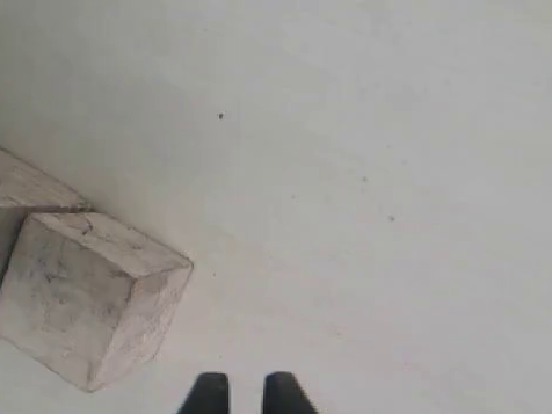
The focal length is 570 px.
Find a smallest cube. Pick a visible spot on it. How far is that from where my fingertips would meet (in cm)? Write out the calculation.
Where the fingertips would meet: pixel (240, 408), depth ≈ 12.0 cm
Smallest cube: pixel (88, 297), depth ≈ 16.2 cm
Ahead = object depth - fingertip depth = 16.2 - 12.0 = 4.2 cm
Right of the fingertips ≈ -4.3 cm
Down from the fingertips ≈ -2.0 cm
Total distance = √(ahead² + right² + down²) = √(4.2² + (-4.3)² + (-2.0)²) = 6.3 cm
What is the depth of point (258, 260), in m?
0.187
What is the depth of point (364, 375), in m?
0.178
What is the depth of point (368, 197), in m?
0.173
